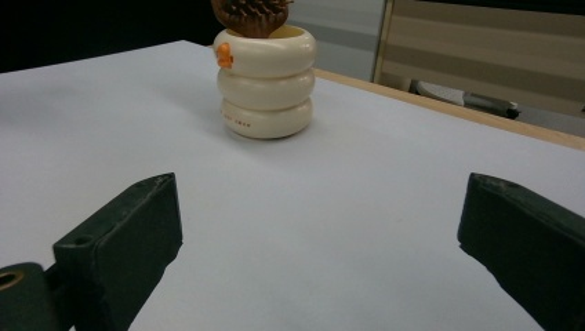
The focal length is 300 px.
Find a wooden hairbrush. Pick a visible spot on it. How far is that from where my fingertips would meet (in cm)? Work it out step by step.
Where the fingertips would meet: at (315, 188), depth ≈ 11.2 cm
Wooden hairbrush: at (253, 17), depth ≈ 28.9 cm
Ahead = object depth - fingertip depth = 28.9 - 11.2 = 17.7 cm
Right of the fingertips ≈ -4.6 cm
Down from the fingertips ≈ -15.3 cm
Distance = √(ahead² + right² + down²) = √(17.7² + (-4.6)² + (-15.3)²) = 23.8 cm
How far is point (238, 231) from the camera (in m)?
0.212
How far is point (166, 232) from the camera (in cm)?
8.2
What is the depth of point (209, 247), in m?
0.199
